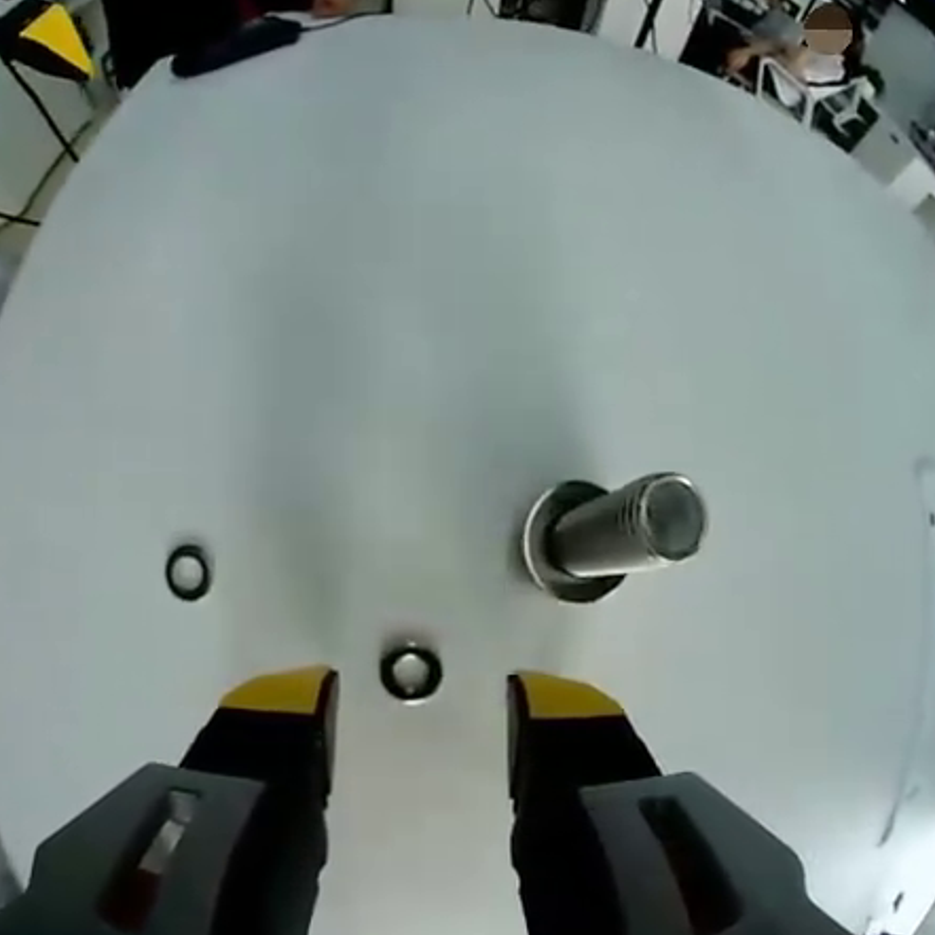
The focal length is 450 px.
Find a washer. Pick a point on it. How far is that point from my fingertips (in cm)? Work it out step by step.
Where the fingertips would meet: pixel (415, 686), depth ≈ 12.5 cm
Washer: pixel (413, 671), depth ≈ 13.1 cm
Ahead = object depth - fingertip depth = 13.1 - 12.5 = 0.6 cm
Right of the fingertips ≈ -0.1 cm
Down from the fingertips ≈ -0.3 cm
Distance = sqrt(ahead^2 + right^2 + down^2) = sqrt(0.6^2 + (-0.1)^2 + (-0.3)^2) = 0.7 cm
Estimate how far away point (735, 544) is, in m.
0.137
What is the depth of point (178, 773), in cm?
6.0
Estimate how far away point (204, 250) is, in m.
0.168
